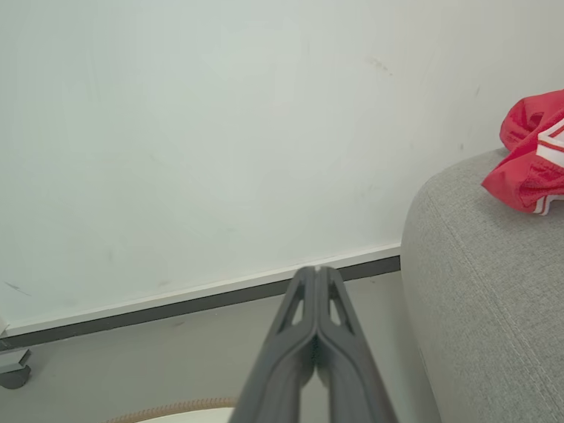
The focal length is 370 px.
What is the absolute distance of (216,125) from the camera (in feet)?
2.22

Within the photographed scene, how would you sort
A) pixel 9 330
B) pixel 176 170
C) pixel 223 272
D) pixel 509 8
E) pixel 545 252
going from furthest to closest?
pixel 9 330, pixel 223 272, pixel 176 170, pixel 509 8, pixel 545 252

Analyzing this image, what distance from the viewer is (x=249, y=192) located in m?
0.73

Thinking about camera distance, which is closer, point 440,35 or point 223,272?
point 440,35

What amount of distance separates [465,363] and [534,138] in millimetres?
198

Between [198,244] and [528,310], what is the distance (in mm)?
671

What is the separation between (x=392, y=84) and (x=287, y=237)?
1.174ft

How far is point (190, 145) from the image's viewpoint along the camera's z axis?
0.70 m

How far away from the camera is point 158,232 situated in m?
0.79

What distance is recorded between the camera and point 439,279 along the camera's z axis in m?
0.33

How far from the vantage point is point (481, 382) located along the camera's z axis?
23.3 cm

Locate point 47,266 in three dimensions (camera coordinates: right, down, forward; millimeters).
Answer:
(-530, 126, 853)

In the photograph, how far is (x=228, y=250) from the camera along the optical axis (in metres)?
0.80

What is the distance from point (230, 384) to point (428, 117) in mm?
614

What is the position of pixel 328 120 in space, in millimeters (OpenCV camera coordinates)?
(82, -160, 656)

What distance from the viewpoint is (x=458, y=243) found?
323 millimetres

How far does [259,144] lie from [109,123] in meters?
0.27

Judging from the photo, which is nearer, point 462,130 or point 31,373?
point 462,130

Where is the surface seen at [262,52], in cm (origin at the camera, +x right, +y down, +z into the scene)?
(-3.0, -25.5, 61.7)

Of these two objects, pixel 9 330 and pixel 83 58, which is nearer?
pixel 83 58

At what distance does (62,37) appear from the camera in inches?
24.85

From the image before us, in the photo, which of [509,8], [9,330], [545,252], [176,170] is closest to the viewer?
[545,252]

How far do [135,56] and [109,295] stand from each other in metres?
0.54
